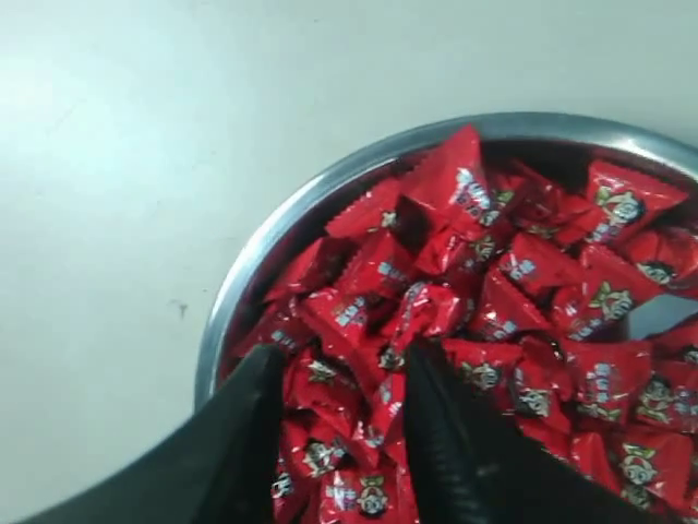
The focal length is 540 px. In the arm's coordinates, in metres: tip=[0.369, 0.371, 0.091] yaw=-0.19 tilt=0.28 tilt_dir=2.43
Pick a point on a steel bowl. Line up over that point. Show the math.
Steel bowl: pixel (558, 142)
Where the gripper would land: (394, 281)
Error right in the image: about 0.050 m
Error up in the image: about 0.051 m
Image right, in the arm's axes = (cos(yaw), sin(yaw)) = (cos(-0.19), sin(-0.19)) = (0.982, -0.189)
Image up, in the arm's axes = (-sin(yaw), cos(yaw)) = (0.189, 0.982)
Move = error right * image right + error up * image up = 0.050 * (0.982, -0.189) + 0.051 * (0.189, 0.982) = (0.059, 0.041) m
New position = tip + move = (0.369, 0.371) + (0.059, 0.041) = (0.428, 0.412) m
Distance to move = sqrt(0.059^2 + 0.041^2) = 0.072 m
Lined up before moving (within 0.02 m)? 0.072 >= 0.02, so no
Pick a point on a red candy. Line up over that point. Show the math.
Red candy: pixel (612, 373)
Where the gripper would land: (394, 281)
Error right in the image: about 0.079 m
Error up in the image: about -0.031 m
Image right, in the arm's axes = (cos(yaw), sin(yaw)) = (cos(-0.19), sin(-0.19)) = (0.982, -0.189)
Image up, in the arm's axes = (-sin(yaw), cos(yaw)) = (0.189, 0.982)
Move = error right * image right + error up * image up = 0.079 * (0.982, -0.189) + (-0.031) * (0.189, 0.982) = (0.072, -0.045) m
New position = tip + move = (0.369, 0.371) + (0.072, -0.045) = (0.441, 0.326) m
Distance to move = sqrt(0.072^2 + (-0.045)^2) = 0.085 m
Lined up before moving (within 0.02 m)? 0.085 >= 0.02, so no
